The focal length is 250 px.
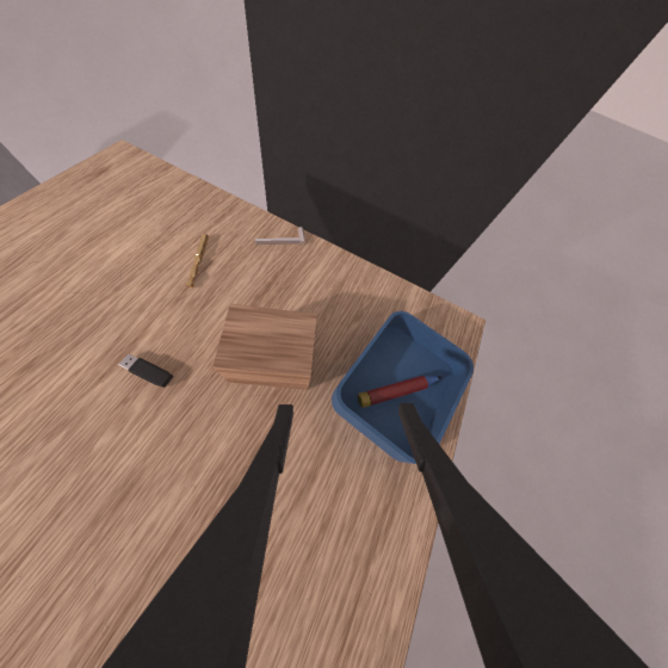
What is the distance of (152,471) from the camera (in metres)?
0.202

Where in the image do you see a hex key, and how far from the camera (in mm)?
[284,241], 315 mm

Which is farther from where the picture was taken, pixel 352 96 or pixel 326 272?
pixel 352 96

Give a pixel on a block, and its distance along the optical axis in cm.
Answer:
(266, 347), 20.4 cm

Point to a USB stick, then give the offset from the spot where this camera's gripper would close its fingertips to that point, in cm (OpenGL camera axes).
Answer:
(147, 370), offset (-17.7, 1.3, -7.2)

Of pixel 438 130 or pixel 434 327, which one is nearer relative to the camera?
pixel 434 327

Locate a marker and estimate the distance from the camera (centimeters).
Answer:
(395, 390), 24.3 centimeters

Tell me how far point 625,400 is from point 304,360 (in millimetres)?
1887

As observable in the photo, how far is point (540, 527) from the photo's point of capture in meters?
0.967

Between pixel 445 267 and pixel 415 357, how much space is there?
50.1cm

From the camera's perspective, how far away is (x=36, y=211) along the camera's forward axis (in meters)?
0.287

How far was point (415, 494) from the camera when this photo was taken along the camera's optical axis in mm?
223

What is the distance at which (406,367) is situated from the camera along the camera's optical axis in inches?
10.63

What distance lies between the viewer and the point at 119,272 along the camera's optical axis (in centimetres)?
27.0

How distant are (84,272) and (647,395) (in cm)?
221.7

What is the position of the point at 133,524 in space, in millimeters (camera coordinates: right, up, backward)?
(-152, -144, -187)

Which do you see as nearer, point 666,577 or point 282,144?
point 282,144

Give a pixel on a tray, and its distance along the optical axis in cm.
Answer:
(396, 364), 27.0 cm

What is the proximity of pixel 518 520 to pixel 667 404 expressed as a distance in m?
1.139

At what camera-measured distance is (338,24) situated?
15.84 inches

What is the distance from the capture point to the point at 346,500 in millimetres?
214

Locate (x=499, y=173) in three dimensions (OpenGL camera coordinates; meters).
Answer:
(0.309, 0.300, -0.462)
